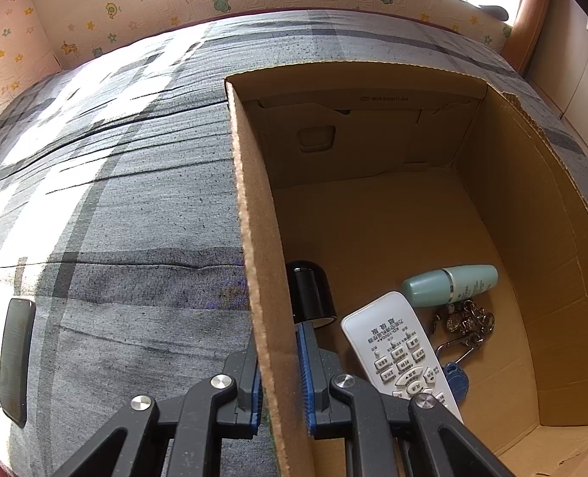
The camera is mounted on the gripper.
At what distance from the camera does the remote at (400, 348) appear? 14.2 centimeters
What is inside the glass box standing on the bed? The box is cardboard, not glass, and it holds a few small items, including a white remote.
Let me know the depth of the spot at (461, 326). 16.2 centimeters
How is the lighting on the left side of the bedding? Bright patches of sunlight
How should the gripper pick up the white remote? Grip its long sides gently, avoiding the buttons
